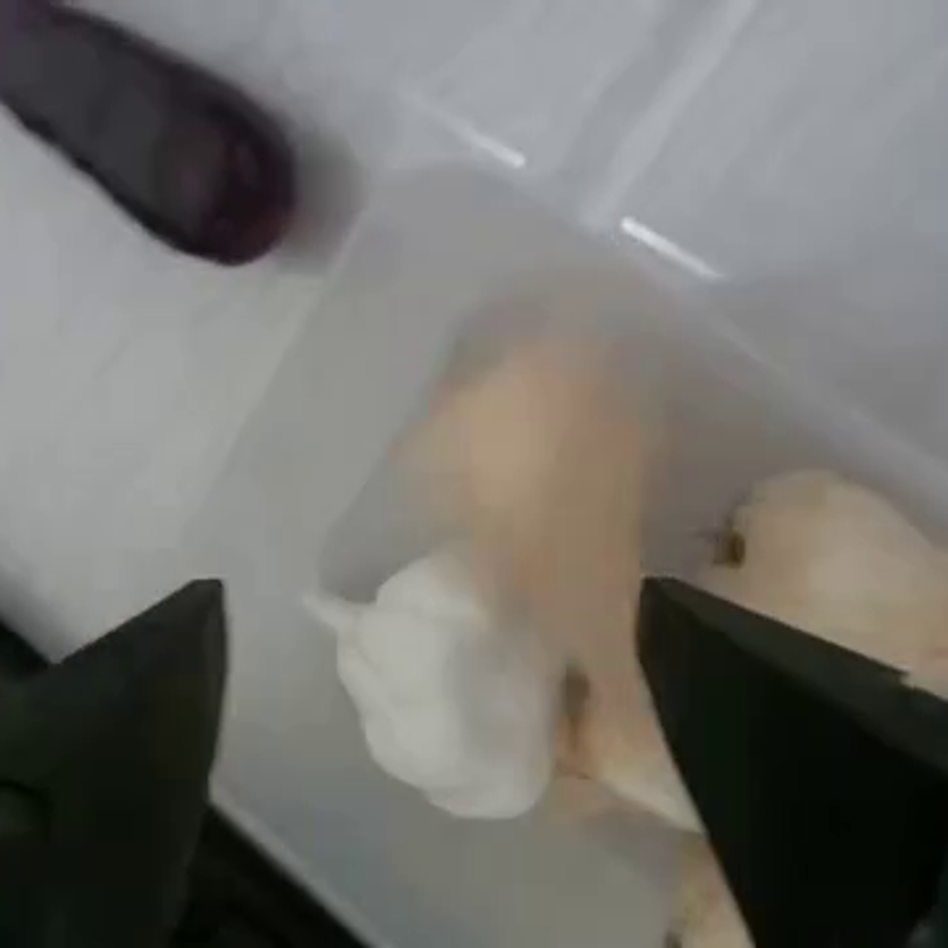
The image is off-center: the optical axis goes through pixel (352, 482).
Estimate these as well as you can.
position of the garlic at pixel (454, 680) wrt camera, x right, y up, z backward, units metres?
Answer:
(0.020, -0.038, -0.163)
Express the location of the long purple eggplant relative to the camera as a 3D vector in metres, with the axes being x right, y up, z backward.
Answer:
(-0.041, 0.074, -0.178)
